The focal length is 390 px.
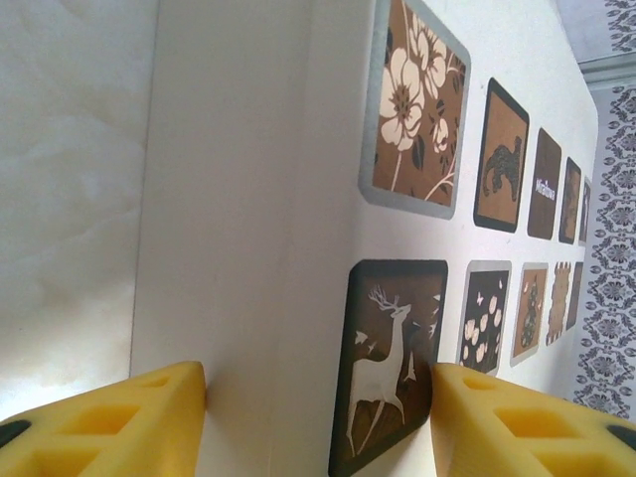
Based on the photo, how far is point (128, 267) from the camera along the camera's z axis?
0.12 meters

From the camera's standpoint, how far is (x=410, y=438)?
0.279 ft

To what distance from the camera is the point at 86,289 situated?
112 millimetres

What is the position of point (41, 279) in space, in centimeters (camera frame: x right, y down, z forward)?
(-7.2, 1.0, 10.3)

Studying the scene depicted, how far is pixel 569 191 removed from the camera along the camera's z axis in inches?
7.25

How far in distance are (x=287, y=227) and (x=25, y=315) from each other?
7.9 cm

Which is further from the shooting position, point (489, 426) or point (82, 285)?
point (82, 285)

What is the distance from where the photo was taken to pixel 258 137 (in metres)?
0.08

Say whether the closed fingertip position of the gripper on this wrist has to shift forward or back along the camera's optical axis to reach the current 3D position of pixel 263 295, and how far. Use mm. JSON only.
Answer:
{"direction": "back", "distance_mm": 17}

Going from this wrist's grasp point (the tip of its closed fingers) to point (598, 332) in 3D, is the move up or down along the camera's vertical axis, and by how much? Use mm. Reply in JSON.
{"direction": "down", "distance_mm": 110}

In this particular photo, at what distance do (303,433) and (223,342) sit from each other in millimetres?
28

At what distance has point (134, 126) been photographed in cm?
11.8

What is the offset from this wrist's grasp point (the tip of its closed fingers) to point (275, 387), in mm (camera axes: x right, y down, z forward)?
(-8, -7, -20)

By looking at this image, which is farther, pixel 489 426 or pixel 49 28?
pixel 49 28

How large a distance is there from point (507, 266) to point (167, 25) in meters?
0.13

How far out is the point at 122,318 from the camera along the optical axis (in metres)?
0.12

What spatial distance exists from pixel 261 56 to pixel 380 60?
0.095 ft

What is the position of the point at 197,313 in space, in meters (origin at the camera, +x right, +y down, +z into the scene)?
(-0.027, 0.017, 0.094)

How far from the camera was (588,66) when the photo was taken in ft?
2.09

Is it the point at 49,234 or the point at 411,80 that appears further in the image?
the point at 49,234

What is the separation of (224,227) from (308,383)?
39 mm

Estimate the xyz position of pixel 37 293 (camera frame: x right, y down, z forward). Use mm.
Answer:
(-73, 14, 103)

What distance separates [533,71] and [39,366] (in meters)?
0.17

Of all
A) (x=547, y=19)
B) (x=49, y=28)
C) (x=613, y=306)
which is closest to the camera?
(x=49, y=28)

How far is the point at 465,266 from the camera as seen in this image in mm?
97

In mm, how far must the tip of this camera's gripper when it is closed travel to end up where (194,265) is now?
41

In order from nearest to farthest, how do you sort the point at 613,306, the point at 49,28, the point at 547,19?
1. the point at 49,28
2. the point at 547,19
3. the point at 613,306
